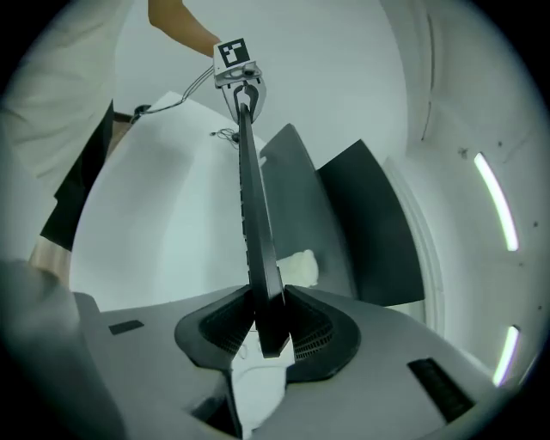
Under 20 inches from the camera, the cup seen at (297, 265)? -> Yes
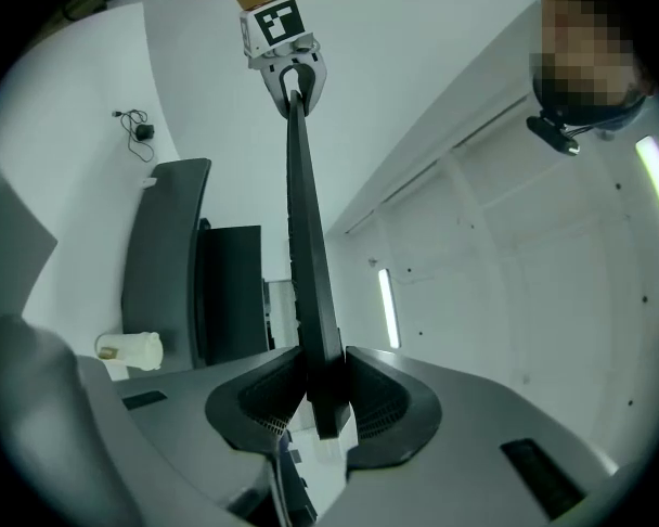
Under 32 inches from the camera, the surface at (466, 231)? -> No
